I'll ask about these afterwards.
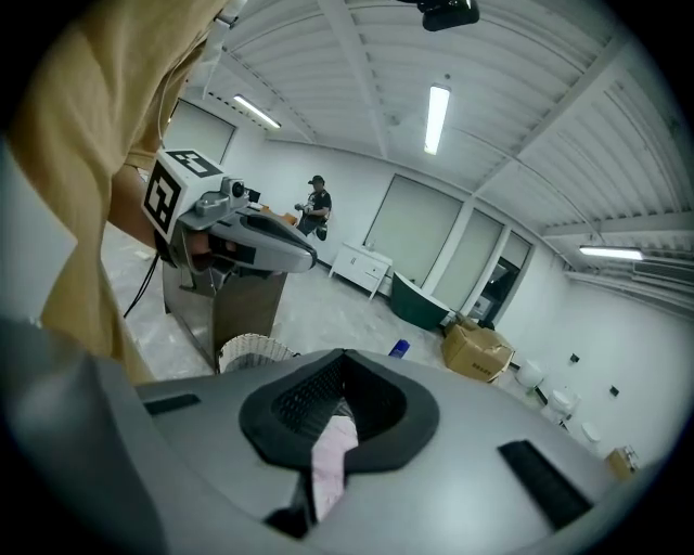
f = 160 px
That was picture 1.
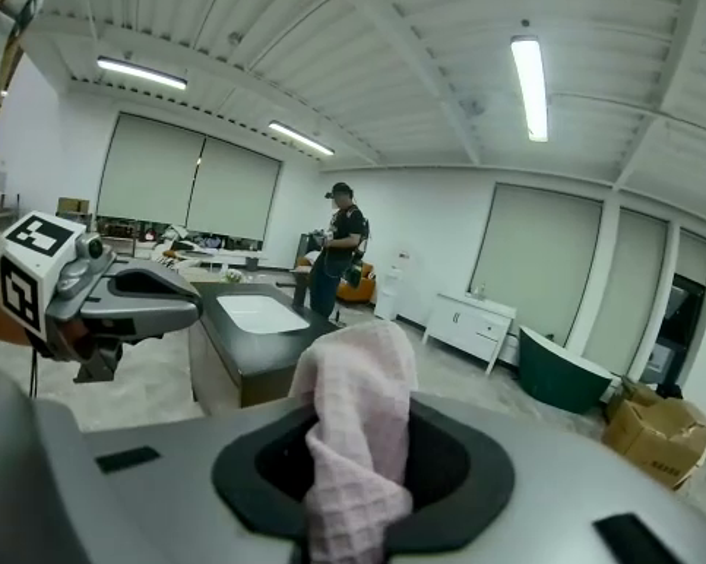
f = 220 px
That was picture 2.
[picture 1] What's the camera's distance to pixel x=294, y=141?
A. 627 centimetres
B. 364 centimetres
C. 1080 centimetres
B. 364 centimetres
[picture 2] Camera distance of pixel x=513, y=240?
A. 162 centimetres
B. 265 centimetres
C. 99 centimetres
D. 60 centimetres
B. 265 centimetres
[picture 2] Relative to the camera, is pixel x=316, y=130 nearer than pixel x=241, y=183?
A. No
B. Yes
B. Yes
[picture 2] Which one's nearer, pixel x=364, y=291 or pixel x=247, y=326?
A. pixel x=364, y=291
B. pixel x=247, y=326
B. pixel x=247, y=326
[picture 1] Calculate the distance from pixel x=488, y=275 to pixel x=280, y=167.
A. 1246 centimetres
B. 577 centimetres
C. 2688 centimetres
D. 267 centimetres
B. 577 centimetres
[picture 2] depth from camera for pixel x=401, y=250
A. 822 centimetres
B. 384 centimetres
B. 384 centimetres
